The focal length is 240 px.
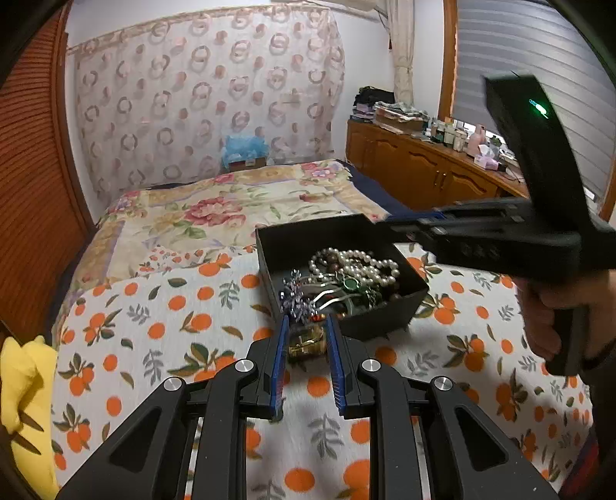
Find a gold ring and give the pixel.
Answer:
(306, 346)

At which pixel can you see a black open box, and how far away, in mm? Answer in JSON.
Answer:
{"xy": [308, 233], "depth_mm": 262}

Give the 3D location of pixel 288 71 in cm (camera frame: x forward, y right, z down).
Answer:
(147.4, -15.4, -155.8)

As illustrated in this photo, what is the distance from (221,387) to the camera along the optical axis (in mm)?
67

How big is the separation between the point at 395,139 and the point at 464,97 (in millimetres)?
741

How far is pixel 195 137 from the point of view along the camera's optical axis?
1.559 m

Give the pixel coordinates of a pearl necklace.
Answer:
(358,264)

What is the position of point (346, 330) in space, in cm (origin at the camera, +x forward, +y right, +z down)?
(17.5, 3.0, 5.3)

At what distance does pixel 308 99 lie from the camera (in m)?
1.674

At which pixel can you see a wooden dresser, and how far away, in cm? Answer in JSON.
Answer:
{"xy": [424, 173], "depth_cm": 137.5}

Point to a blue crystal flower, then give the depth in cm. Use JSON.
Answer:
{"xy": [295, 294], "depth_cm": 21.6}

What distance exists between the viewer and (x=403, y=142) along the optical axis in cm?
146.0

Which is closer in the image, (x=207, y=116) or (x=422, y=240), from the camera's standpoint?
(x=422, y=240)

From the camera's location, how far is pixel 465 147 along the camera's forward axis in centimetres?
125.8

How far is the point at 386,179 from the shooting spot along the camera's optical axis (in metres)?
1.753

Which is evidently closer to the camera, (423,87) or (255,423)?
(255,423)

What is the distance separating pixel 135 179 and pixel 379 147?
2052mm

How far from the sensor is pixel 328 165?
1364 mm

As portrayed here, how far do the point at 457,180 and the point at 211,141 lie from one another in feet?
5.979

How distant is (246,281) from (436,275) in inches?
9.46

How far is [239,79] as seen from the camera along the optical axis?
1398mm

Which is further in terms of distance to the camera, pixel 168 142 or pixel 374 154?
pixel 374 154

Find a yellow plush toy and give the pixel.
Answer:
[23, 385]
